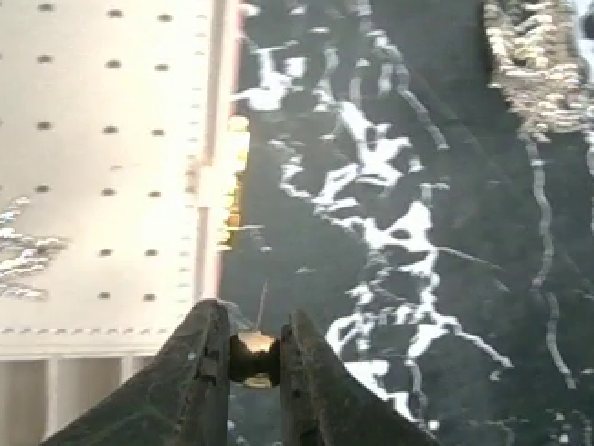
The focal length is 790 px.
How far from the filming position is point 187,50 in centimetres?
19.5

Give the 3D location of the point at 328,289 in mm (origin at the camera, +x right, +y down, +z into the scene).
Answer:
(12, 27, 320)

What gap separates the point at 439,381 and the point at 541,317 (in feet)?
0.178

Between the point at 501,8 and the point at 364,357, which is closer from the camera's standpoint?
the point at 501,8

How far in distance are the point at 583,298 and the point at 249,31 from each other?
0.196 m

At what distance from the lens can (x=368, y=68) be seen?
0.296 metres

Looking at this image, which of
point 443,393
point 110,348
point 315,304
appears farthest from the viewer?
point 443,393

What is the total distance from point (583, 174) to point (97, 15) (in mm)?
229

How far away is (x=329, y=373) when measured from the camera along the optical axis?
0.105 metres

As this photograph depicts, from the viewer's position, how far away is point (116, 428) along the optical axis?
0.085 meters

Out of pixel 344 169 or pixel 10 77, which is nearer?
pixel 10 77

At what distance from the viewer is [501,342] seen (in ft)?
1.163

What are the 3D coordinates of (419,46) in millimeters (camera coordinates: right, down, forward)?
(46, -66, 299)

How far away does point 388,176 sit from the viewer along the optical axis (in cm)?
31.2

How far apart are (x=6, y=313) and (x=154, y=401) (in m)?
0.125

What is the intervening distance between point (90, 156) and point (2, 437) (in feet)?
0.277

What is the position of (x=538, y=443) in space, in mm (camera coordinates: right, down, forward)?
(115, 105, 380)

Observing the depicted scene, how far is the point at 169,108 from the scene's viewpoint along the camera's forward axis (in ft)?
0.648

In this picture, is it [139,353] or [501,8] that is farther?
[501,8]

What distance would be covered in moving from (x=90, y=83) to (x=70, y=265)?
48mm

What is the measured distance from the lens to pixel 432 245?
328mm

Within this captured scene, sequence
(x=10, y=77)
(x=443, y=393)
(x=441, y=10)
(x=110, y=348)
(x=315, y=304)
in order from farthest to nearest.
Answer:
(x=443, y=393) → (x=315, y=304) → (x=441, y=10) → (x=110, y=348) → (x=10, y=77)

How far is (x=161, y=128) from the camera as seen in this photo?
199mm
